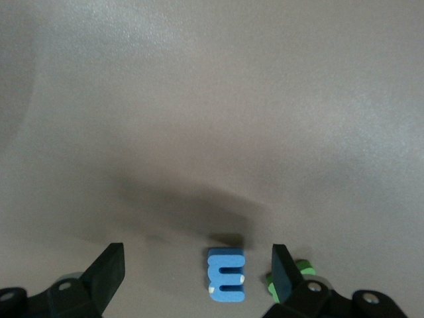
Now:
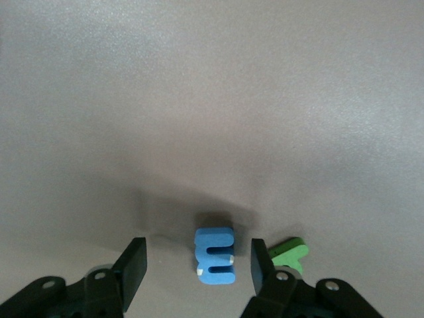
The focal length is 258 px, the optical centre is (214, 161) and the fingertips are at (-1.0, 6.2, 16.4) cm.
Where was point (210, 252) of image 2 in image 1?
[222, 271]
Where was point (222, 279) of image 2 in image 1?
[233, 297]
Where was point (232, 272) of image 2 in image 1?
[242, 291]
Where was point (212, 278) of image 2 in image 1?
[223, 296]
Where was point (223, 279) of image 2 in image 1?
[233, 297]
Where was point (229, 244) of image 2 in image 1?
[240, 264]
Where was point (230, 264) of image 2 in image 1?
[241, 283]
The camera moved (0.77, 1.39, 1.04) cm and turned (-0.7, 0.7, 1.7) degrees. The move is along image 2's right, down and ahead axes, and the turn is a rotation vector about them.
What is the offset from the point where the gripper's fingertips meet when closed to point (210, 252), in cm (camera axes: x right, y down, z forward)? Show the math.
In image 1: (222, 271)
Lens distortion: small
Without the rotation = (222, 271) rotated by (0.7, -0.7, -1.7) degrees = (222, 267)
Shift in y = 267 - 252 = 15 px
Pixels from centre = 267 - 161 = 106 px
Depth = (focal length × move down - pixels from centre × move ahead) / shift = (258 × 1.39 - 106 × 1.04) / 15 = (358.62 - 110.24) / 15 = 248.38 / 15 = 16.6 cm
Right of the camera = (x - centre x) × depth / focal length = (210 - 214) × 16.6 / 258 = -0.3 cm
Down from the camera = (y - centre y) × depth / focal length = (252 - 161) × 16.6 / 258 = 5.9 cm
From the fingertips = (right, down, depth) - fingertips = (-0.3, 5.9, 16.6) - (-1.0, 6.2, 16.4) = (0.7, -0.3, 0.2) cm
Between the fingers? yes
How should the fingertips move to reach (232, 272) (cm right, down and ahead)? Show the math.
In image 1: (242, 291)
Lens distortion: small
Without the rotation = (242, 291) rotated by (0.7, -0.7, -1.7) degrees = (242, 286)
Shift in y = 286 - 272 = 14 px
Pixels from centre = 286 - 161 = 125 px
Depth = (focal length × move down - pixels from centre × move ahead) / shift = (258 × 1.39 - 125 × 1.04) / 14 = (358.62 - 130) / 14 = 228.62 / 14 = 16.3 cm
Right of the camera = (x - centre x) × depth / focal length = (232 - 214) × 16.3 / 258 = 1.1 cm
Down from the camera = (y - centre y) × depth / focal length = (272 - 161) × 16.3 / 258 = 7.0 cm
From the fingertips = (right, down, depth) - fingertips = (1.1, 7.0, 16.3) - (-1.0, 6.2, 16.4) = (2.1, 0.8, -0.1) cm
Between the fingers? maybe
